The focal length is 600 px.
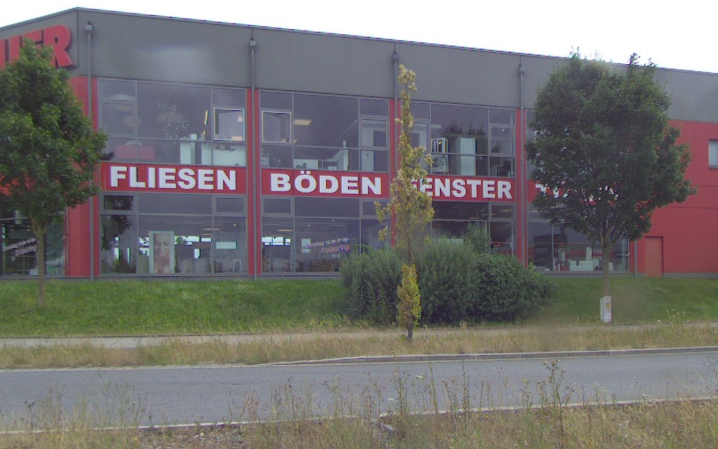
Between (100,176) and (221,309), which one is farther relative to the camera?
(100,176)

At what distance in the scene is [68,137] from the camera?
745 inches

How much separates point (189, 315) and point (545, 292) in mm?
12413

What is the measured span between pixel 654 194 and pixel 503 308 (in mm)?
7652

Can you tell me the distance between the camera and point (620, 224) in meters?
23.1

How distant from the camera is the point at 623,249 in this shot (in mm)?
31932

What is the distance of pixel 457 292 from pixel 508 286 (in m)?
2.40

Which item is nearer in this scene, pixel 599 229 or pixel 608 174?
pixel 608 174

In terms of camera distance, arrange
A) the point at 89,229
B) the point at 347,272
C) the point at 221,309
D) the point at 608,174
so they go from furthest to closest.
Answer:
1. the point at 89,229
2. the point at 608,174
3. the point at 347,272
4. the point at 221,309

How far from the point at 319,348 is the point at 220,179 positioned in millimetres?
15894

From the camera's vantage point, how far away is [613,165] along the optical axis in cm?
2353

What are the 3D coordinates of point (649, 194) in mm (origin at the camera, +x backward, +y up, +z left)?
(-23326, 1067, -11155)

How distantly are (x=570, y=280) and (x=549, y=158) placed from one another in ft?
20.6

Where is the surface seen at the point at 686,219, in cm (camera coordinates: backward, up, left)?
(-3329, 22, -1798)

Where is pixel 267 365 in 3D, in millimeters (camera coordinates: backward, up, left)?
(-10328, -2393, 1625)

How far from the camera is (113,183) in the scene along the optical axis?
24.9 metres

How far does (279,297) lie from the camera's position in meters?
20.2

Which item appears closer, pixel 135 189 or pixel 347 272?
pixel 347 272

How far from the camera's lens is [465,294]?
19260mm

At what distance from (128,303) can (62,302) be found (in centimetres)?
206

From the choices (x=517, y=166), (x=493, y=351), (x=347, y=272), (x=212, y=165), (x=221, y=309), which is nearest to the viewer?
(x=493, y=351)

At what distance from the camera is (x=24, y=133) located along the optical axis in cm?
1686

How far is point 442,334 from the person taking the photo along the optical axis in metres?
14.9
